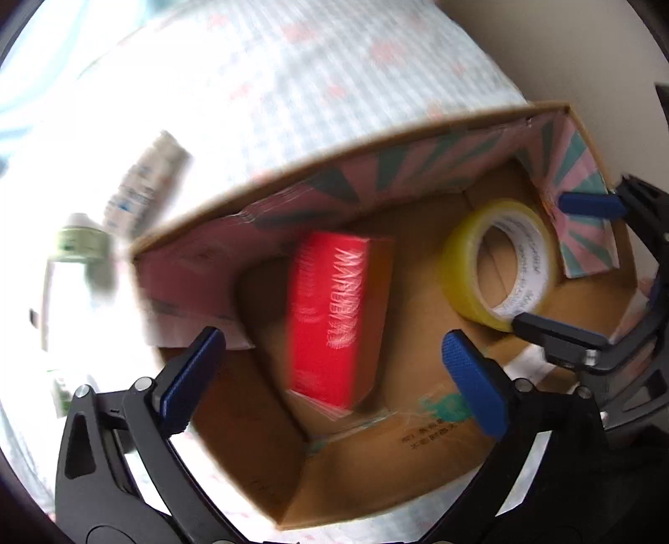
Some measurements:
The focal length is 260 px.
The surface at (438, 380) vs the red box at (335, 322): is the first one nearer the camera? (Y/N)
Answer:
N.
How far into the scene is the surface at (151, 288), counting from the camera? In mm, please. Tell me briefly.
Answer:
About 114 mm from the camera.
In this image, which is closer: the surface at (349, 87) or the surface at (330, 206)? Answer in a sentence.
Answer:
It's the surface at (330, 206).
What distance is the surface at (455, 307) from the camera at? In mm, please. Answer in a sentence.
Answer:
The surface at (455, 307) sits about 178 mm away.
In this photo, does the surface at (283, 172) lie less than 200 mm from the point the shot was taken from? (Y/N)
Answer:
Y.
How far is the surface at (203, 130) from me, looking through this camera? In mm, please. Tell me briefly.
Answer:
About 203 mm.
